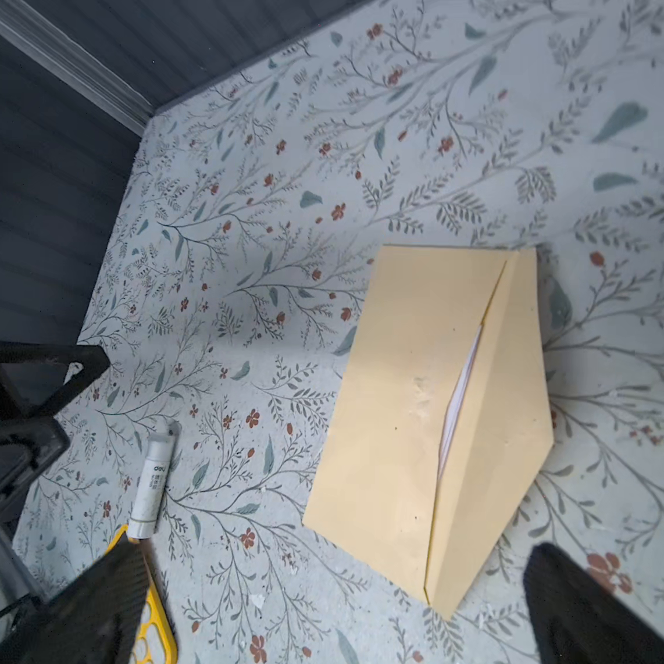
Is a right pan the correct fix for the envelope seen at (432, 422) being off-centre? yes
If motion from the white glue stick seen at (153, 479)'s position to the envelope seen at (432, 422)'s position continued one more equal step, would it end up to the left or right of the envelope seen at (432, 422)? right
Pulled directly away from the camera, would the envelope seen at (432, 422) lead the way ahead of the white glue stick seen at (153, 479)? no
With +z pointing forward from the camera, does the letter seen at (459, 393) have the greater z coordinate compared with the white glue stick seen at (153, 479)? no
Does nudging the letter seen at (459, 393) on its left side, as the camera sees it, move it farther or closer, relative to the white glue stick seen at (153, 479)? farther
